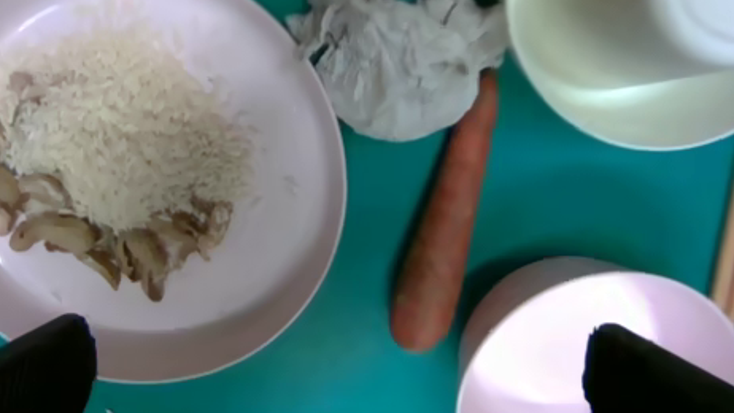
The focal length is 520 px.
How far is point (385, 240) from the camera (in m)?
0.24
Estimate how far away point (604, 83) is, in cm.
17.4
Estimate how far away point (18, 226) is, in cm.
22.9
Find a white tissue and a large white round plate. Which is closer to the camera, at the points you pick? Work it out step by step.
White tissue: at (409, 51), depth ≈ 18.2 cm
Large white round plate: at (239, 294), depth ≈ 24.1 cm
Depths: 18.2 < 24.1
Answer: white tissue
